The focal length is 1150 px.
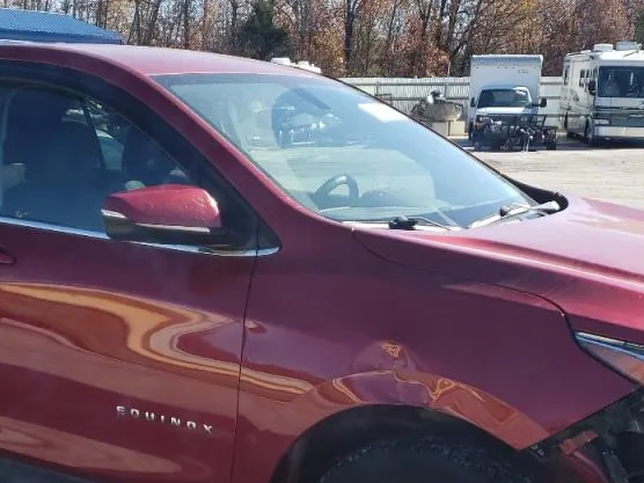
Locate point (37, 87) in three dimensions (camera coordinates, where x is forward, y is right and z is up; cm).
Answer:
(395, -98, 53)

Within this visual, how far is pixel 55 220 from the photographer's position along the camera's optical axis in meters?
3.74

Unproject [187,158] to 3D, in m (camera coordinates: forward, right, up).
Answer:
(3.56, -0.42, 0.26)

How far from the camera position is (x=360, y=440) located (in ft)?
10.6

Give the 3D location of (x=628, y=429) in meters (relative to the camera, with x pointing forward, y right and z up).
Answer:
(2.88, 0.75, -0.46)

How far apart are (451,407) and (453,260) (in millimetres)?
414

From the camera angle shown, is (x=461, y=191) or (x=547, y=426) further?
(x=461, y=191)

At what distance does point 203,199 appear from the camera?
11.0ft

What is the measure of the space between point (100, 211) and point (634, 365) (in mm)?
1718

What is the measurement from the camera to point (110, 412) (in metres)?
3.54

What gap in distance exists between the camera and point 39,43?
4.21 meters

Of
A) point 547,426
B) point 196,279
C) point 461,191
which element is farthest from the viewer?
point 461,191

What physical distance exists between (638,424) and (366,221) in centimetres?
102

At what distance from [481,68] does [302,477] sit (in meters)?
36.4

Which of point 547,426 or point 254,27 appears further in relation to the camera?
point 254,27

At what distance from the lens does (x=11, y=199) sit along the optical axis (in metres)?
3.86

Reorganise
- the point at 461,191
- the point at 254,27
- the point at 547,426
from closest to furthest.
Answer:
the point at 547,426
the point at 461,191
the point at 254,27

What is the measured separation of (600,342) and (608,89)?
33432 mm

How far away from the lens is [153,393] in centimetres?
345

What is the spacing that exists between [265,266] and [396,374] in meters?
0.52

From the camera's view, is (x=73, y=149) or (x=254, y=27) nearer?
(x=73, y=149)

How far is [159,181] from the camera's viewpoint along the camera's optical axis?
3.60 metres

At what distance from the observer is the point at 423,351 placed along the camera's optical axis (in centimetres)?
304
